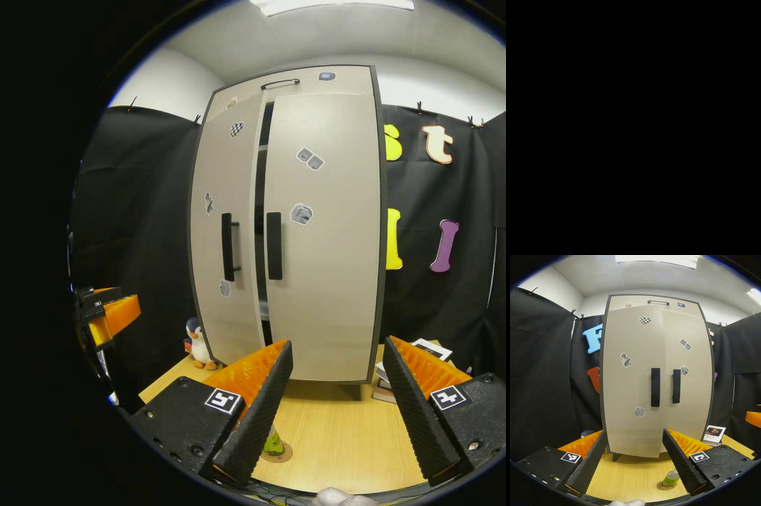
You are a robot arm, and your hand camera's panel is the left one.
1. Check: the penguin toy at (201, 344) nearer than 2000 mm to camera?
Yes.
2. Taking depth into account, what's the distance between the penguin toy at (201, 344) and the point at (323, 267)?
625 mm.
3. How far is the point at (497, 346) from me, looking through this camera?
371 mm.
